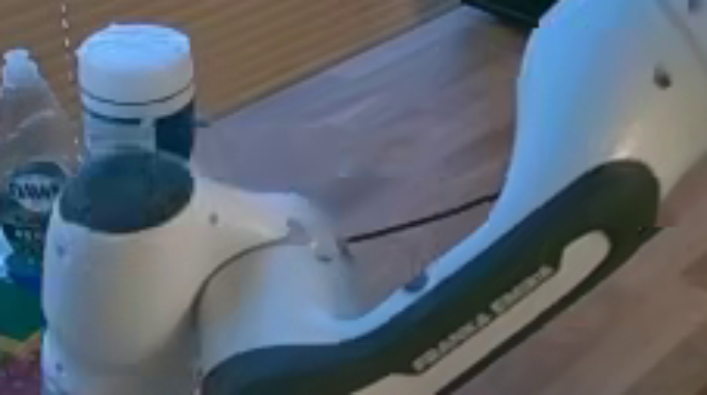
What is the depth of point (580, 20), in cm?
62.6
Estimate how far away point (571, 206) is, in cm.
59.2
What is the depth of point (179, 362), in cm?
71.3
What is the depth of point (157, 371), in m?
0.701
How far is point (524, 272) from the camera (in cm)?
60.0
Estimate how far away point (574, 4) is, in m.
0.635
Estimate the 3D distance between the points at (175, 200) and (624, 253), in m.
0.225
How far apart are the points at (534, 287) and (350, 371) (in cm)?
9.7
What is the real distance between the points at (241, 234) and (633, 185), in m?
0.204
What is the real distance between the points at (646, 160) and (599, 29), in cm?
6.8
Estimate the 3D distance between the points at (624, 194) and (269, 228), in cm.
18.9
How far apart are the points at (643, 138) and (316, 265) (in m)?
0.181
